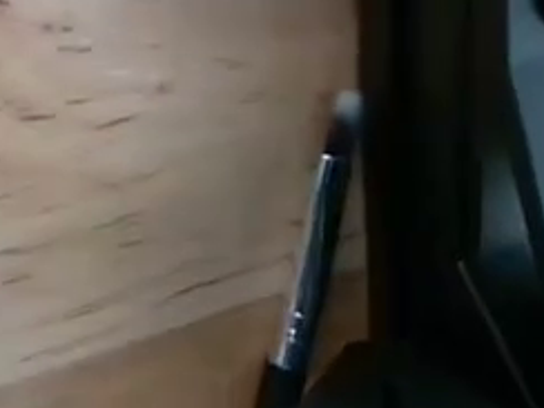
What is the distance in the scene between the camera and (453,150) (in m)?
0.090

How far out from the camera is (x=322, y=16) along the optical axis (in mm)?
99

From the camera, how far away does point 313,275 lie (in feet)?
0.353

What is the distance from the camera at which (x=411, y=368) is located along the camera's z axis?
9.1cm

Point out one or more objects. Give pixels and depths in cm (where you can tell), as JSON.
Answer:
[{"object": "thin brush", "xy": [306, 264], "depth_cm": 10.7}, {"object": "metal ferrule", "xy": [288, 342]}]

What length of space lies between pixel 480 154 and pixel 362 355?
0.031 m

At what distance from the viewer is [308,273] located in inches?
4.23

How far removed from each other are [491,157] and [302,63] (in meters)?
0.030

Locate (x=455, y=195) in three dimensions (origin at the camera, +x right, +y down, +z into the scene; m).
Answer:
(0.024, -0.001, 0.091)

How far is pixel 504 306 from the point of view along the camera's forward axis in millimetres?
88

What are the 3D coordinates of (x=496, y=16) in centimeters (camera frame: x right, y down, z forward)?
(2.3, -1.9, 7.4)

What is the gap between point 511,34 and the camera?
0.237 ft

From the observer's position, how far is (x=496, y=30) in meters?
0.075
